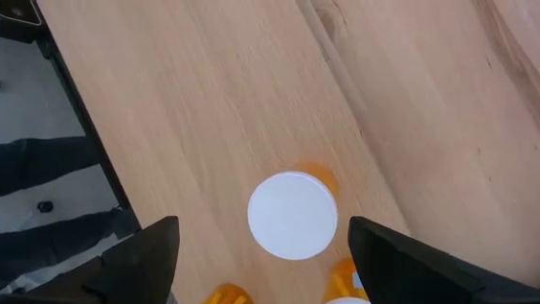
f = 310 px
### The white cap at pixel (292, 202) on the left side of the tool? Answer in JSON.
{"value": false}

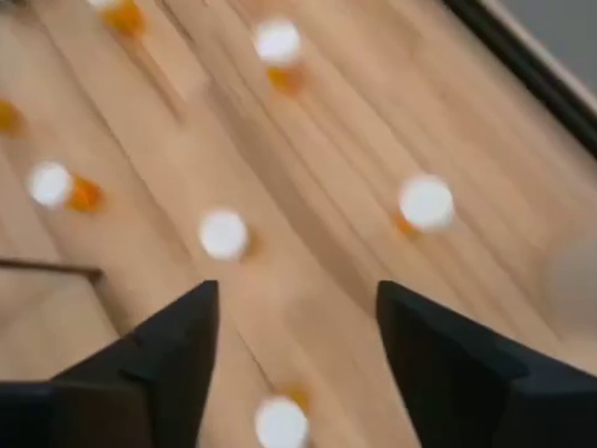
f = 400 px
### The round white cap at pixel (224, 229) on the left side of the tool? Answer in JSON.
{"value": true}

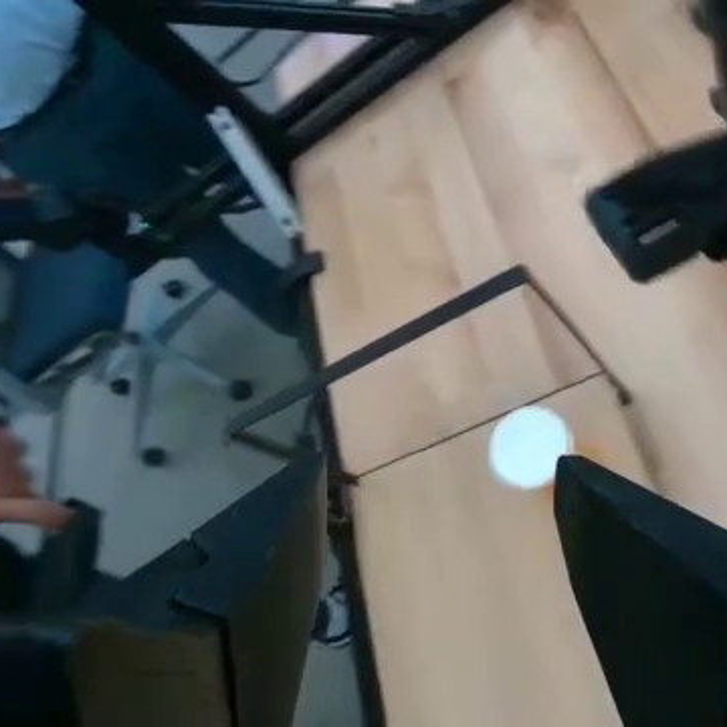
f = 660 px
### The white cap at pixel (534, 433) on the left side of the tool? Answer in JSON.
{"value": false}

